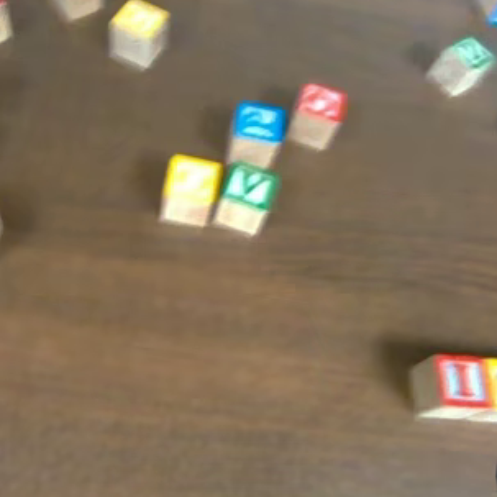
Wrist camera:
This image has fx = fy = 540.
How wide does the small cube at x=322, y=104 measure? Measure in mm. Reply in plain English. Measured across, the small cube at x=322, y=104 comes to 32 millimeters.
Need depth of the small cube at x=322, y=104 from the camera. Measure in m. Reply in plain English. The small cube at x=322, y=104 appears at a camera distance of 0.372 meters.
